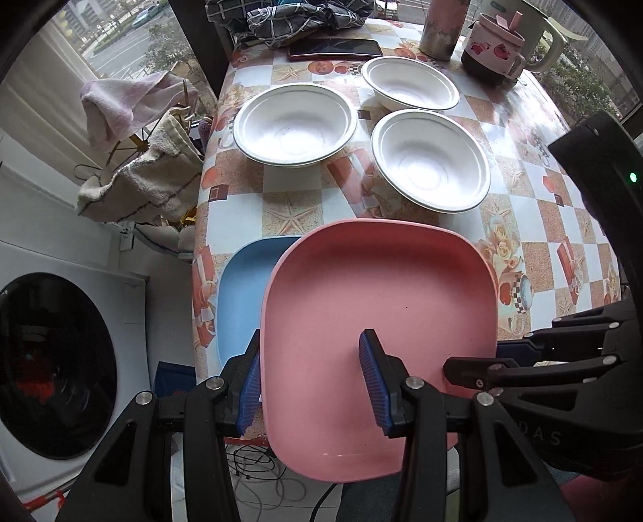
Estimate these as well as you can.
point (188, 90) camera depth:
34.3 centimetres
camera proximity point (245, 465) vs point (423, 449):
point (423, 449)
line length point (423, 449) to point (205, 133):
72.3 centimetres
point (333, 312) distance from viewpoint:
14.5 centimetres
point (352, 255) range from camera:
15.1 centimetres
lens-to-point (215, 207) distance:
23.7 centimetres
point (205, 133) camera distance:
53.7 centimetres
